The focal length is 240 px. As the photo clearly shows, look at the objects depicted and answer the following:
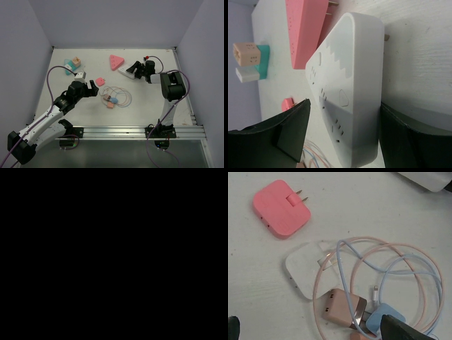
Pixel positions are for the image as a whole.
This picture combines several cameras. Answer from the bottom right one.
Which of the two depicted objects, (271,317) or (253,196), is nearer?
(271,317)

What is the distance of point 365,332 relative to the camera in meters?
0.309

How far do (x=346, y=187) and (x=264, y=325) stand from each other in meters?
0.229

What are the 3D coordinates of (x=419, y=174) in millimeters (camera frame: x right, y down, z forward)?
(124, -126, 396)

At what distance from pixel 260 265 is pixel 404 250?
0.223m

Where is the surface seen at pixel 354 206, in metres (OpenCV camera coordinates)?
(0.021, -0.072, 0.369)

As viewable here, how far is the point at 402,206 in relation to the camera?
409mm

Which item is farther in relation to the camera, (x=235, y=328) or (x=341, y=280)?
(x=341, y=280)

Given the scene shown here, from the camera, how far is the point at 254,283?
279 mm

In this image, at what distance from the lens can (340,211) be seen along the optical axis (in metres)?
0.356

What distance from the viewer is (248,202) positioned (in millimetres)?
302

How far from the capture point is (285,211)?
302 mm

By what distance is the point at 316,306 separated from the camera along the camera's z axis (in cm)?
30.4

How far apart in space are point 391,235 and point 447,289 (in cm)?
13.5

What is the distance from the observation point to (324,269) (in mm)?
306

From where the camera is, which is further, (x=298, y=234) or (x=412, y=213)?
(x=412, y=213)

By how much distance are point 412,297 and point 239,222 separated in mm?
268

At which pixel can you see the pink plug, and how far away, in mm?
(281,208), 300 mm
